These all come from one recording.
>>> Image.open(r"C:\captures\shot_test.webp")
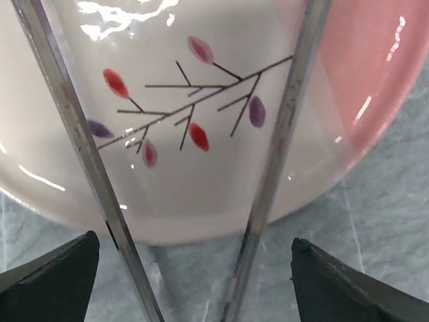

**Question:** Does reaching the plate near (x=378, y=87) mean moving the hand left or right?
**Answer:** Right

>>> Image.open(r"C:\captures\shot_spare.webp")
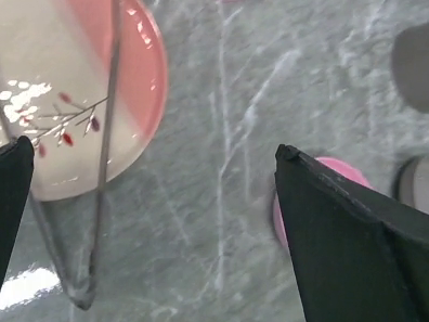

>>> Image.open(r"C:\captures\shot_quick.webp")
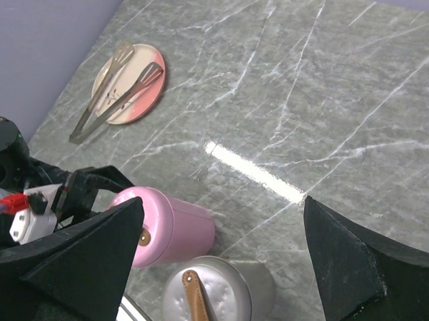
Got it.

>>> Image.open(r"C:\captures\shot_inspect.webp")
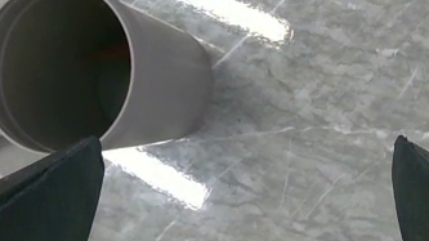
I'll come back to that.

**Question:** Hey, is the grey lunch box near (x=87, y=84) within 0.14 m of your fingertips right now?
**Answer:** No

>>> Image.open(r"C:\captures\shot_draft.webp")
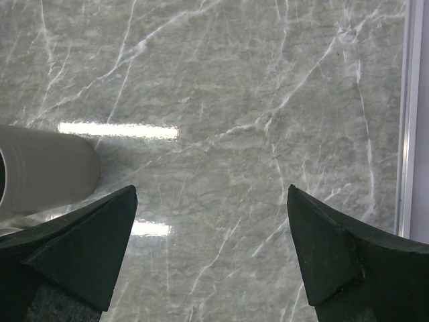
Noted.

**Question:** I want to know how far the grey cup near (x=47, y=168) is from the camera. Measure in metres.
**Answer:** 0.280 m

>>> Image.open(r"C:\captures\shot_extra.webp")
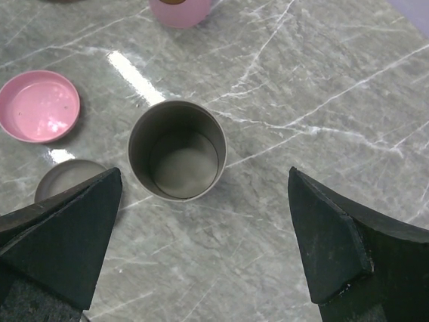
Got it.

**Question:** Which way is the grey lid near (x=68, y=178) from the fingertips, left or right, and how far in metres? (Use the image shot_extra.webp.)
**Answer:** Left: 0.208 m

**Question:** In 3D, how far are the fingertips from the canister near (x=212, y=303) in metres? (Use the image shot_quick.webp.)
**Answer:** 0.197 m

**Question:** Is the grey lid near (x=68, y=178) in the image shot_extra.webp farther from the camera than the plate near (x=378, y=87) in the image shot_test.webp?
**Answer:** Yes

